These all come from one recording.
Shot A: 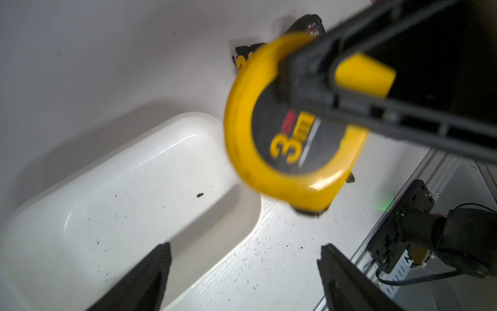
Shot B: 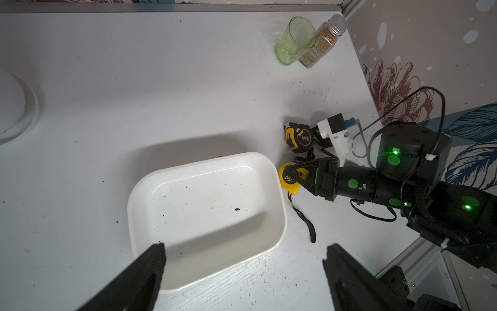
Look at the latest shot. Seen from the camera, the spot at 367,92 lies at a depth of 55.2 centimeters.
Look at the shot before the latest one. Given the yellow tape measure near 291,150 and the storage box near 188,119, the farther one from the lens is the storage box.
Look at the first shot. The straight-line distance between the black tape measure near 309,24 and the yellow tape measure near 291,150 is 30.5 centimeters.
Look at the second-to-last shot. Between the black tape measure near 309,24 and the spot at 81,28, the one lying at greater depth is the black tape measure near 309,24.
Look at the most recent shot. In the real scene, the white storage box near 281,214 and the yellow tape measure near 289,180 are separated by 7.8 centimeters, point to point.
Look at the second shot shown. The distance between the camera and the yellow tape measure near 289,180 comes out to 37.3 centimeters.
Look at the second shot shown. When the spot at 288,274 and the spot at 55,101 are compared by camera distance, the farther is the spot at 288,274.
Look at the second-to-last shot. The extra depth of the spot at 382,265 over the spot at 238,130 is 27.4 centimeters.
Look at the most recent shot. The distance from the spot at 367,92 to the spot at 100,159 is 70.7 centimeters.
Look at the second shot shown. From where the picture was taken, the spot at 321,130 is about 34.6 centimeters away.
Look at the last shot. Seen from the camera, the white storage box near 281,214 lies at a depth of 32.5 centimeters.
